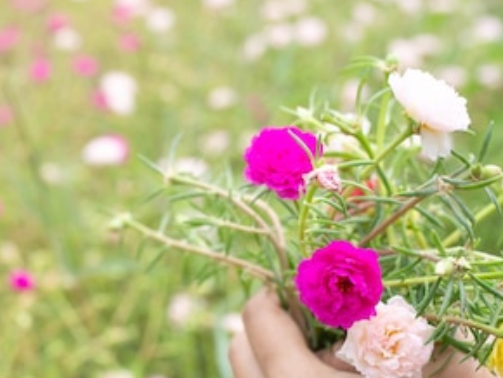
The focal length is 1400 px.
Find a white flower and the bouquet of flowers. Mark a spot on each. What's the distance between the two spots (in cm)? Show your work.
White flower: at (389, 345), depth: about 58.6 cm
Bouquet of flowers: at (380, 231), depth: about 62.4 cm
Gap across the image: about 4.9 cm
Depth gap = 62.4 - 58.6 = 3.8 cm
Total distance = sqrt(gap across the image^2 + depth gap^2) = sqrt(4.9^2 + 3.8^2) = 6.2 cm
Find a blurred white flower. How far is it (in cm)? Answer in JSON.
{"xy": [431, 108], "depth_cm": 56.4}
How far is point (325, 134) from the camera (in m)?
0.625
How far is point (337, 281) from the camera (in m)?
0.579
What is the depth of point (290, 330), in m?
0.666
